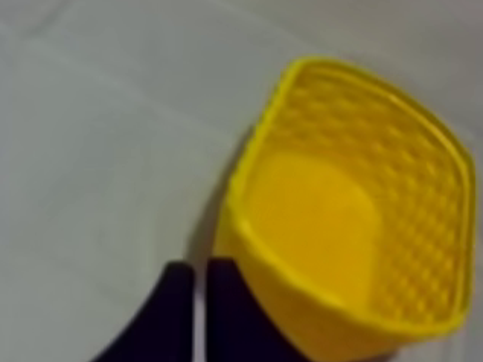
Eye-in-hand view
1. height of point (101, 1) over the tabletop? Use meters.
0.000
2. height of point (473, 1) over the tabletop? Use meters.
0.131
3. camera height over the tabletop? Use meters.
0.372
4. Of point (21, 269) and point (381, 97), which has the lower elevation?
point (21, 269)
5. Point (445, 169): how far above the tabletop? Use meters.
0.077
